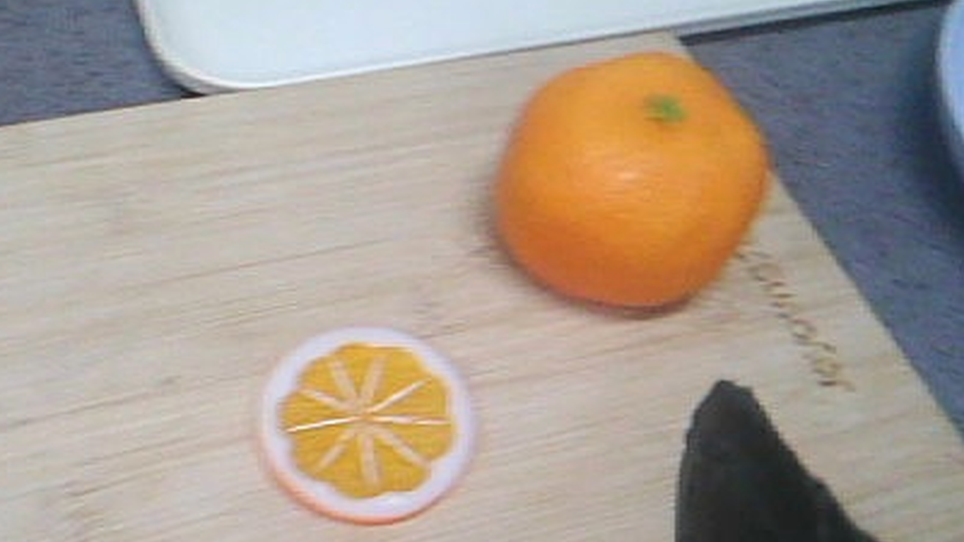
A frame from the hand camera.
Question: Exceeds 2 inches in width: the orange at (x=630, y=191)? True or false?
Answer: true

